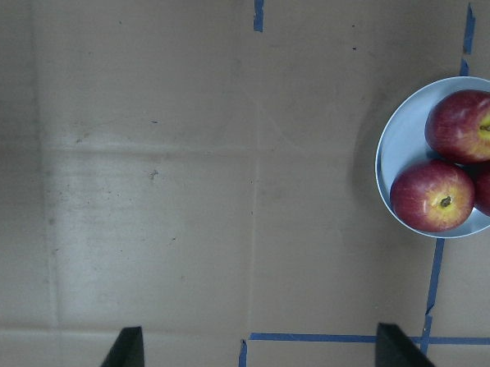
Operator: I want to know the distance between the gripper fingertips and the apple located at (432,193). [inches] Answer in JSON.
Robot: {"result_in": 12.0}
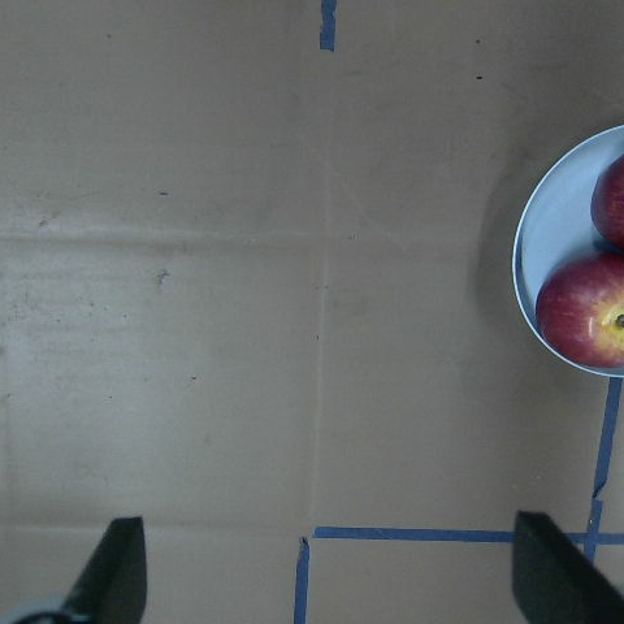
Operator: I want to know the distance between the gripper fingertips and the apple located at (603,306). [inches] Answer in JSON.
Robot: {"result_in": 12.1}
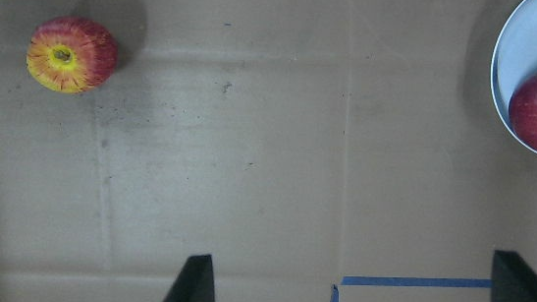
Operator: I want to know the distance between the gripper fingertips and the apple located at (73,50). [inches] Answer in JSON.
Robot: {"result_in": 13.2}
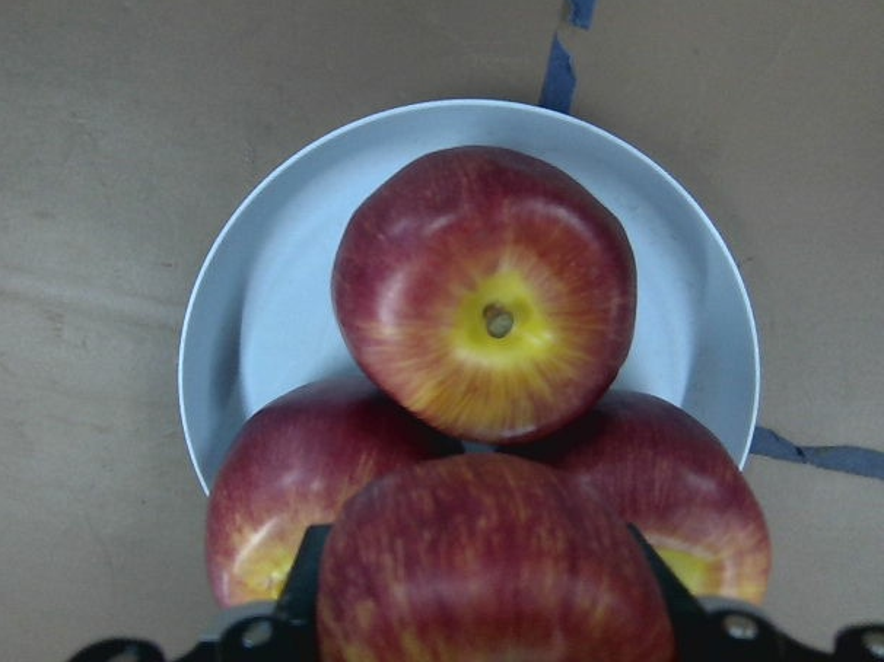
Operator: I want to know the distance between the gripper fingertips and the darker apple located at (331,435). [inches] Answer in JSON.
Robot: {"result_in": 1.9}
